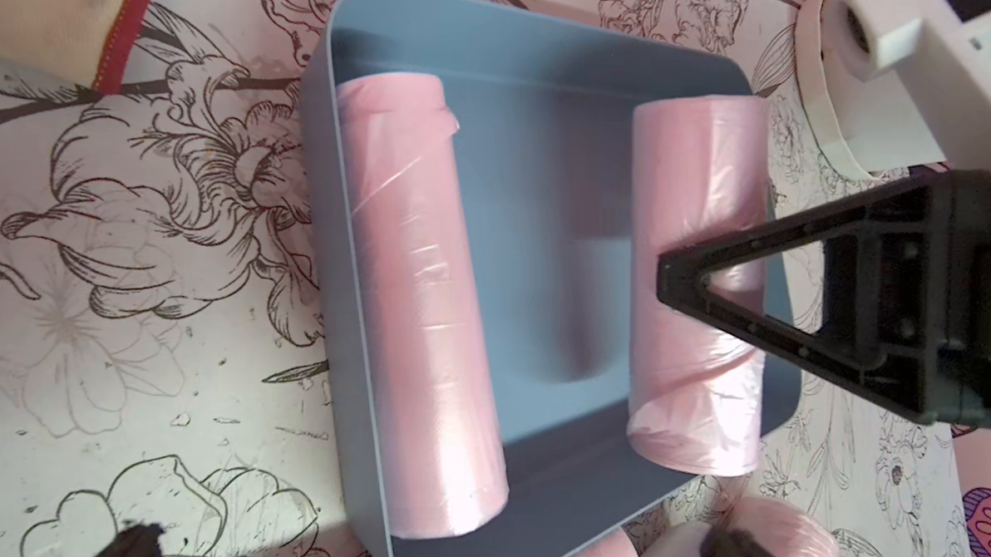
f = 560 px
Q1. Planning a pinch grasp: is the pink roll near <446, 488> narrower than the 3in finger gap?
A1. Yes

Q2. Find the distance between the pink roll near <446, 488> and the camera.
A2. 6.3in from the camera.

